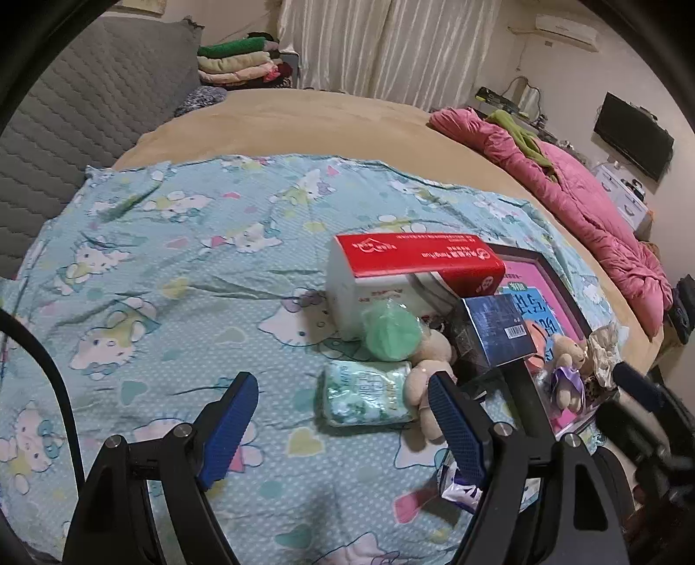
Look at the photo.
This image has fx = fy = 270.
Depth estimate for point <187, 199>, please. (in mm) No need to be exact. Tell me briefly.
Point <187, 199> is at a depth of 365 mm.
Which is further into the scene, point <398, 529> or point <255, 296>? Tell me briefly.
Depth comparison of point <398, 529> and point <255, 296>: the farther is point <255, 296>.
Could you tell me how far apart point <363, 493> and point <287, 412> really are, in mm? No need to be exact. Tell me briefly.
Measured in 3D, the distance from point <363, 493> to point <287, 412> is 92 mm.
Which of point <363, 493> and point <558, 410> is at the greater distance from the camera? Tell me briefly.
Measured from the camera, the farther of point <363, 493> and point <558, 410> is point <558, 410>.
